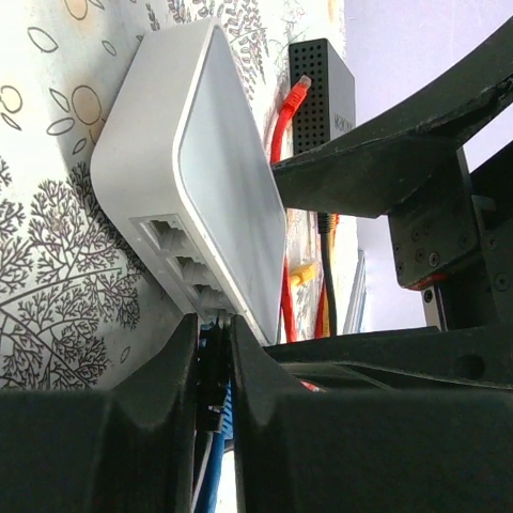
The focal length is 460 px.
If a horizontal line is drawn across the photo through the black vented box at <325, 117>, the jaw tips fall below it.
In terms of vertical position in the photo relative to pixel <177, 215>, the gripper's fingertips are further down.
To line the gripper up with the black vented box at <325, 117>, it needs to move 7.0 cm to the right.
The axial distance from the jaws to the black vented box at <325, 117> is 18.6 cm.
